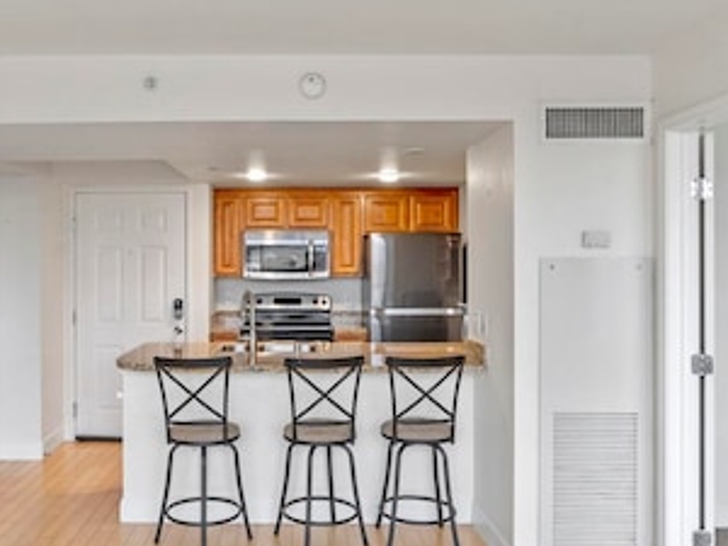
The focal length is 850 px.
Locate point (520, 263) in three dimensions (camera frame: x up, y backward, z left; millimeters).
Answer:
(43, -3959, -697)

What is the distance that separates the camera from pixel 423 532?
457 centimetres

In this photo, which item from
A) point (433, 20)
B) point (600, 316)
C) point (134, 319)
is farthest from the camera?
point (134, 319)

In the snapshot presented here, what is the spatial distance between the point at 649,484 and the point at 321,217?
4000 millimetres

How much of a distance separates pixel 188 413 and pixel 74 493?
3.69 ft

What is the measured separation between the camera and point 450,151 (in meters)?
5.04

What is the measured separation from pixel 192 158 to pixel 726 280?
10.1 ft

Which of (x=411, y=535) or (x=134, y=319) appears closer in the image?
(x=411, y=535)

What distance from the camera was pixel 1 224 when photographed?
19.4ft

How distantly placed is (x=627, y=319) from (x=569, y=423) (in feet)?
1.76

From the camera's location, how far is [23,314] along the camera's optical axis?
5866mm

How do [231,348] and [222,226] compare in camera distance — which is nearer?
[231,348]

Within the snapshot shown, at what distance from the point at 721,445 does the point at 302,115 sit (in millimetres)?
2908

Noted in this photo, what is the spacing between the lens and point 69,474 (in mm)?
5553

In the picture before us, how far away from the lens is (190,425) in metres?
4.24

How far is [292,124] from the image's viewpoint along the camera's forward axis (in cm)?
395

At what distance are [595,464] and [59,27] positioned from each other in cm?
299

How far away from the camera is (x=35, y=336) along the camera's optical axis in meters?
5.85

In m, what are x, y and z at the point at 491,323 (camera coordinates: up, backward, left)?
(-0.26, -4.43, -0.63)

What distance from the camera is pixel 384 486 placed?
462cm

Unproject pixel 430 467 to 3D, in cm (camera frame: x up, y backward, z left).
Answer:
(-107, -472, -35)

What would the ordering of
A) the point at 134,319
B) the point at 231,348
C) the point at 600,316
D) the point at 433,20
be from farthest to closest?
the point at 134,319, the point at 231,348, the point at 600,316, the point at 433,20
